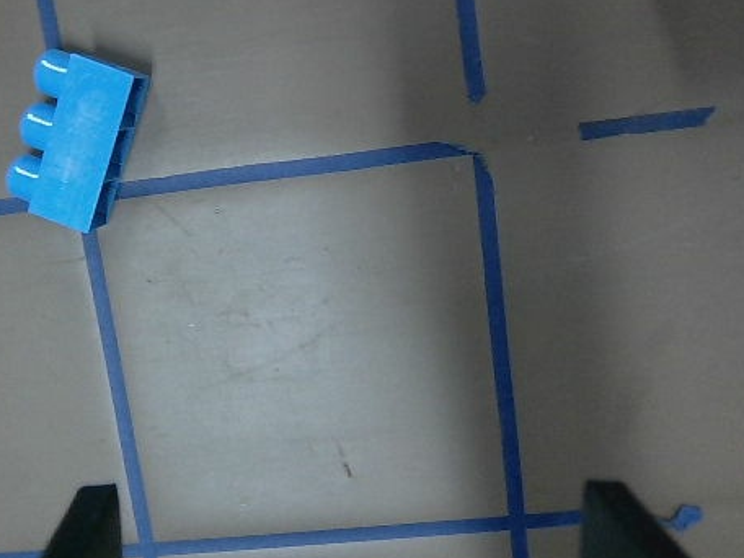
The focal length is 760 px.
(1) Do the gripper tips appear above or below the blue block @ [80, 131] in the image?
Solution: Below
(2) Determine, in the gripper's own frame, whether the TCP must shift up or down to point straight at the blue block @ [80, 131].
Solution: Up
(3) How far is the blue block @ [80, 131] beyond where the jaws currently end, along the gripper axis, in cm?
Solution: 26.9 cm
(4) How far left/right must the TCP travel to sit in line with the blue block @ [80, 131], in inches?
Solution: Left 5.3 in
